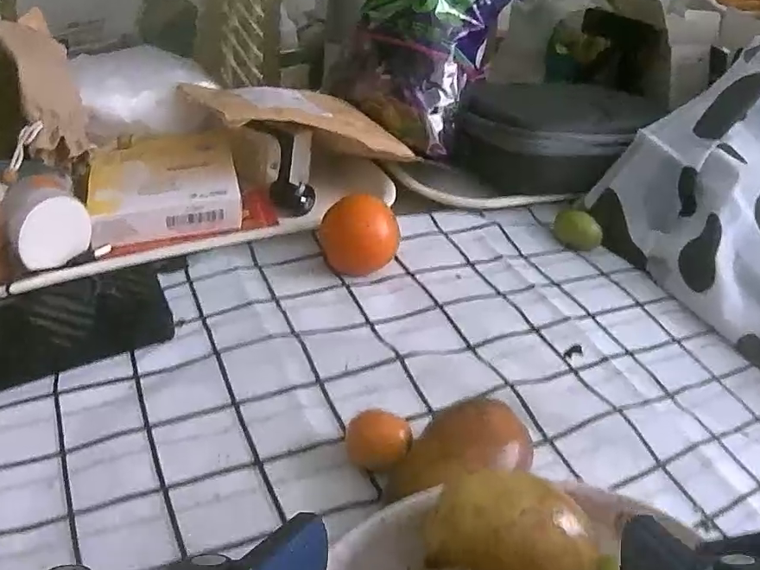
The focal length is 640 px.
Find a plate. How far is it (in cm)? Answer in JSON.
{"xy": [376, 558], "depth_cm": 22.9}
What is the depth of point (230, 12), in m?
0.437
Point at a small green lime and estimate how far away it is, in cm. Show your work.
Location: (578, 231)
Edge pixels: (553, 221), (602, 238)
Apparent size = sqrt((602 - 553)^2 + (238 - 221)^2) = 52 px
True size ≈ 4.0 cm
Depth = focal length * true size / apparent size = 640 * 4.0 / 52 = 49.2 cm
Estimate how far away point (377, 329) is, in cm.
37.2
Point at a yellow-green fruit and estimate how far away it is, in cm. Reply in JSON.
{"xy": [491, 522], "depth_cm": 21.2}
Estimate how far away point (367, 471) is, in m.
0.292
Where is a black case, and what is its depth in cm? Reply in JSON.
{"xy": [521, 136], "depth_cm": 46.9}
